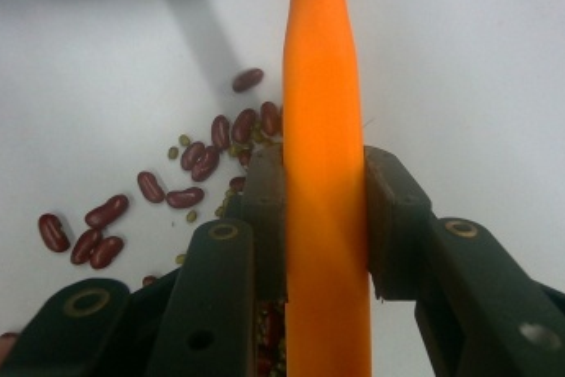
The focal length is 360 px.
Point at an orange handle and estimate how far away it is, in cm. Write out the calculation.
Position in the image: (326, 307)
Endpoints: (287, 180), (363, 179)
Size in pixels = sqrt((363 - 287)**2 + (180 - 179)**2) = 76 px
True size ~ 1.8 cm
Distance = focal length * true size / size in pixels = 360 * 1.8 / 76 = 8.5 cm
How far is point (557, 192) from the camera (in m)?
0.202
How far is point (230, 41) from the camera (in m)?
0.172
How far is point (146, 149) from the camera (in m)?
0.155
